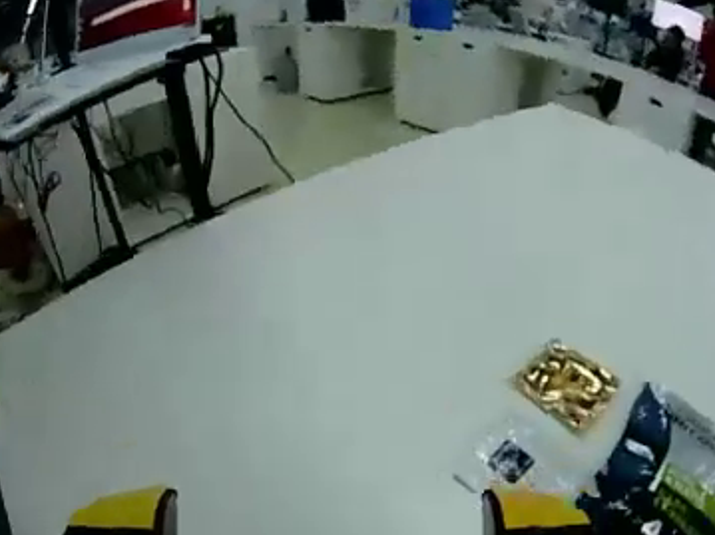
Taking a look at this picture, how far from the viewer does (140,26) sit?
0.436m

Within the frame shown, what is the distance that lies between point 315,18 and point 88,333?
11.979 feet

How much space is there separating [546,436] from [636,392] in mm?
90

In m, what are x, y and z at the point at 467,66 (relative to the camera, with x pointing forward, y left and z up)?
(2.424, -0.709, 1.296)

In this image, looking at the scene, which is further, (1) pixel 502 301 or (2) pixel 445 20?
(2) pixel 445 20

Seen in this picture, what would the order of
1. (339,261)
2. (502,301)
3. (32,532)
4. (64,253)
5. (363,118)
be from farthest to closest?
(363,118) > (64,253) > (339,261) > (502,301) > (32,532)

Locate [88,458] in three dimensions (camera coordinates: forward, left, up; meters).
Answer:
(0.212, 0.174, -0.121)

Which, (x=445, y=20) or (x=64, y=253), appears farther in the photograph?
(x=445, y=20)

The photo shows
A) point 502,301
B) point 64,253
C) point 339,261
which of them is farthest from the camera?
point 64,253

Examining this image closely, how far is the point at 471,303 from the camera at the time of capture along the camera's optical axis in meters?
0.329

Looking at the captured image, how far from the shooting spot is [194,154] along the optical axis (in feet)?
2.235

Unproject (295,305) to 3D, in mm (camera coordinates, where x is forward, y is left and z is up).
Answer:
(330, 49, -30)

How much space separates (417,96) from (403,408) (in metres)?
2.918

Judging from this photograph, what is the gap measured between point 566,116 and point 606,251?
582 mm

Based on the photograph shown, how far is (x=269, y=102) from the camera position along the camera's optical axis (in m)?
3.819

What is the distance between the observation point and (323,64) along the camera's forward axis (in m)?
3.365

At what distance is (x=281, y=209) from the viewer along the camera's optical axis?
455mm

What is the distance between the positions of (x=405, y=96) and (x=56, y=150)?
231.7 cm

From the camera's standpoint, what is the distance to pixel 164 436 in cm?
23.1

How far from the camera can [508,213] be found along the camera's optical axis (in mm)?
446

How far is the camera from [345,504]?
20.0 centimetres

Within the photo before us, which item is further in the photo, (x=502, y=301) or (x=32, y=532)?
(x=502, y=301)

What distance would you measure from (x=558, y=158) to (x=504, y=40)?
2.365 meters
